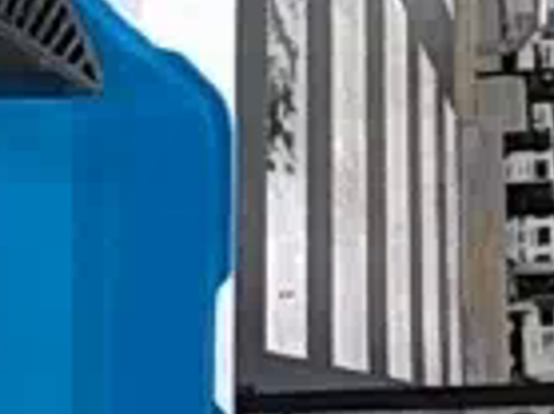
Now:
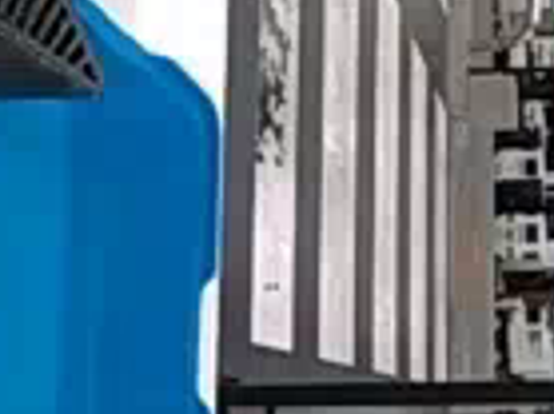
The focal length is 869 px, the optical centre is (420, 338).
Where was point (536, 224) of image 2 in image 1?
[547, 227]
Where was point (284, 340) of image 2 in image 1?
[299, 348]
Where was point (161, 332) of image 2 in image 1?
[175, 335]
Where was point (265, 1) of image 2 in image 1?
[272, 9]
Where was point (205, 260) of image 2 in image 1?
[219, 259]
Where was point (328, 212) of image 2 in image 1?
[341, 219]
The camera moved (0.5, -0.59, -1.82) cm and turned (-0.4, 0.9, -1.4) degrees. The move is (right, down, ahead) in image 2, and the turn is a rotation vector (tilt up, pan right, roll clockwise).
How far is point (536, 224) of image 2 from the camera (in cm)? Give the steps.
Match in image 1: (547, 227)
Lens distortion: small
Corrected for the turn = (547, 227) rotated by (0.4, -0.9, 1.4) degrees = (536, 224)
Disparity in x = 536 − 536 = 0 px, too small to triangulate
Depth ≈ 815.7 cm
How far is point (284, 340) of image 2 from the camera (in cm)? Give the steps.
Match in image 1: (299, 348)
Lens distortion: small
Corrected for the turn = (299, 348) rotated by (0.4, -0.9, 1.4) degrees = (285, 339)
Disparity in x = 285 − 284 = 1 px, too small to triangulate
Depth ≈ 319.8 cm
